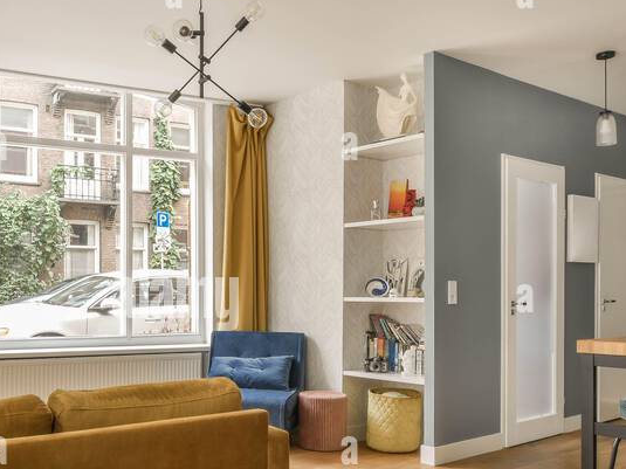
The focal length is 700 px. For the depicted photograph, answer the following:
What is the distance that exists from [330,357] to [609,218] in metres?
2.71

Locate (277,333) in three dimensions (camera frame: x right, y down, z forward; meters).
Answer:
(-0.31, 0.82, 5.66)

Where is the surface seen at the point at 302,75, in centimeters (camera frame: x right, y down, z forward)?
(-14, -115, 557)

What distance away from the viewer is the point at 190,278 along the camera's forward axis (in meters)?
6.00

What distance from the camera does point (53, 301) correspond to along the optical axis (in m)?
5.25

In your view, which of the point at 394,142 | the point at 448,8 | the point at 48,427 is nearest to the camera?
the point at 48,427

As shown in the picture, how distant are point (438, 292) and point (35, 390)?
116 inches

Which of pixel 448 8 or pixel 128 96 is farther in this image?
pixel 128 96

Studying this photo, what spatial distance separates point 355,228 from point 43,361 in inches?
103

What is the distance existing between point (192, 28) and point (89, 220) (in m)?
1.96

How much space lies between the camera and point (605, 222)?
21.4 ft

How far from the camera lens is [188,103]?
624 cm

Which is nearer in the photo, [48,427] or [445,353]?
[48,427]

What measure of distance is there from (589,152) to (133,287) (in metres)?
3.92

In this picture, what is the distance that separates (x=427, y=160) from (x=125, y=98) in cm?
250

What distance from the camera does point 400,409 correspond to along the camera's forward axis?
511cm

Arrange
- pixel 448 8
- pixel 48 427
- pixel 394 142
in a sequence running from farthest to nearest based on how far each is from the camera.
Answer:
pixel 394 142 > pixel 448 8 > pixel 48 427

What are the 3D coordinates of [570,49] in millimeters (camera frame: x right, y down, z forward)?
(1595, -1139, 5245)

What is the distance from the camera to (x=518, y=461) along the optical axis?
4927mm

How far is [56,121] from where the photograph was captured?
543cm

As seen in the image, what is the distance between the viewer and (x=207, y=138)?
616 centimetres

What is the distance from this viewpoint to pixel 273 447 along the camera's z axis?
2.64 m

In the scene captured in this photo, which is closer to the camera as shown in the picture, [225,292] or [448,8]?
[448,8]
